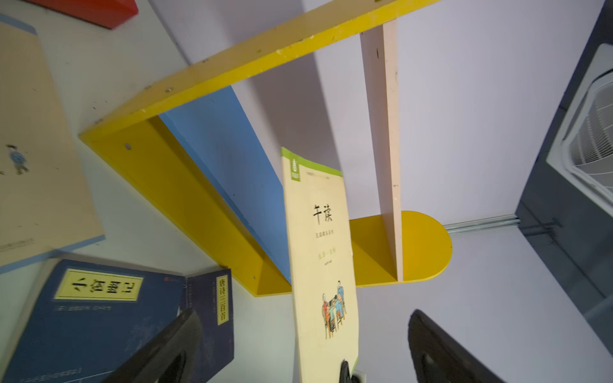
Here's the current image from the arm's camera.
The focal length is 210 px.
What's the horizontal offset of the cream book seen at <314, 185> from the tool tip in this view?
Answer:
1.1 cm right
Say the depth of the navy book seen at <96, 309>.
a: 16.6 cm b: 27.2 cm
Answer:
b
How far forward of the tool tip is the cream book seen at <314, 185>, along the tool axis?
a: 32.2 cm b: 63.0 cm c: 16.5 cm
Answer:
c
does the gripper need to shift left to line up with the navy book seen at <96, 309>
a: Yes b: No
Answer:
a
